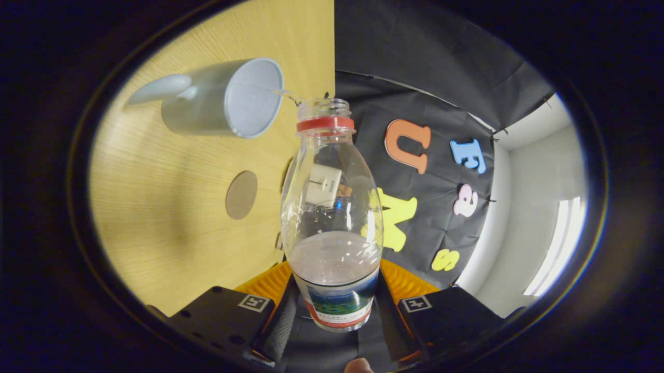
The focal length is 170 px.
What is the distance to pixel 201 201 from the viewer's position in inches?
8.11

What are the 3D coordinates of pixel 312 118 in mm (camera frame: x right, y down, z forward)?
(-14, -48, 87)

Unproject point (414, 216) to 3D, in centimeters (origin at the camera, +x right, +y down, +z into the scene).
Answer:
(45.5, 16.3, 92.2)

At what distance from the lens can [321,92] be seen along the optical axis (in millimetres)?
605

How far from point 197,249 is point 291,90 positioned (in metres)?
0.48

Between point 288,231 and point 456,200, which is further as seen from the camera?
point 456,200

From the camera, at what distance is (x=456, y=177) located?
96.8 cm

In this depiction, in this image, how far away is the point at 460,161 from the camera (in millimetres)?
976

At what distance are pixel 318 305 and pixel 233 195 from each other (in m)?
0.29

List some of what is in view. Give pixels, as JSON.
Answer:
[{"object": "light wood-grain table", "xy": [171, 227]}, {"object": "black cloth wall", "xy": [430, 67]}, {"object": "plain white room wall", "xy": [535, 191]}]

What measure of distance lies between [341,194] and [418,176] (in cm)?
97.1

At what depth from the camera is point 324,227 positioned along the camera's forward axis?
0.09 m

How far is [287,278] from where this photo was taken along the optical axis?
103 mm

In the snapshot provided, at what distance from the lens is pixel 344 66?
0.78 meters

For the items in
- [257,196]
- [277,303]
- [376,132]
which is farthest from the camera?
[376,132]

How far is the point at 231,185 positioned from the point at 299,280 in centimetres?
27.0

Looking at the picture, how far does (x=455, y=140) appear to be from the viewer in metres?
0.97

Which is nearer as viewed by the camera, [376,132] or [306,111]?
[306,111]
